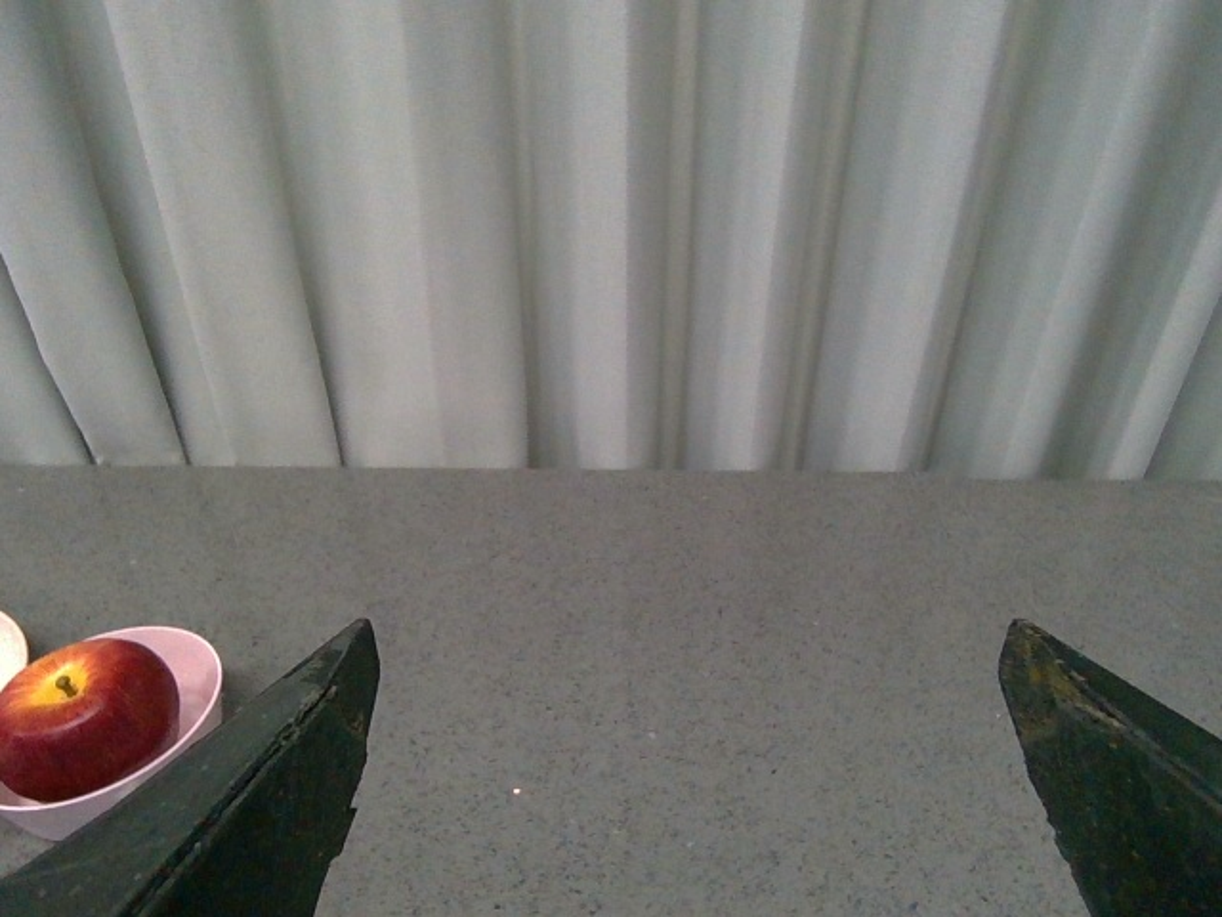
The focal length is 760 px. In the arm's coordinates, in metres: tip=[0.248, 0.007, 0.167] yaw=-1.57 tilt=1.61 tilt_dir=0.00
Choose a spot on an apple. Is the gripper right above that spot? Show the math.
Apple: pixel (86, 711)
Where the gripper would land: below the picture
Offset right in the picture ≈ -0.263 m
Offset up in the picture ≈ 0.185 m
Picture right, in the arm's axes = (cos(yaw), sin(yaw)) = (cos(-1.57), sin(-1.57)) = (0.001, -1.000)
Picture up, in the arm's axes = (-sin(yaw), cos(yaw)) = (1.000, 0.001)
Move = offset right × picture right + offset up × picture up = -0.263 × (0.001, -1.000) + 0.185 × (1.000, 0.001) = (0.185, 0.263) m
Target = tip + move = (0.248, 0.007) + (0.185, 0.263) = (0.433, 0.270) m
Length of the move = √(0.185² + 0.263²) = 0.322 m
Lined up (within 0.02 m)? 0.322 ≥ 0.02, so no
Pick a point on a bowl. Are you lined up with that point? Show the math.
Bowl: pixel (188, 654)
Where the gripper would land: below the picture
Offset right in the picture ≈ -0.264 m
Offset up in the picture ≈ 0.266 m
Picture right, in the arm's axes = (cos(yaw), sin(yaw)) = (cos(-1.57), sin(-1.57)) = (0.001, -1.000)
Picture up, in the arm's axes = (-sin(yaw), cos(yaw)) = (1.000, 0.001)
Move = offset right × picture right + offset up × picture up = -0.264 × (0.001, -1.000) + 0.266 × (1.000, 0.001) = (0.266, 0.264) m
Target = tip + move = (0.248, 0.007) + (0.266, 0.264) = (0.514, 0.271) m
Length of the move = √(0.266² + 0.264²) = 0.375 m
Lined up (within 0.02 m)? 0.375 ≥ 0.02, so no
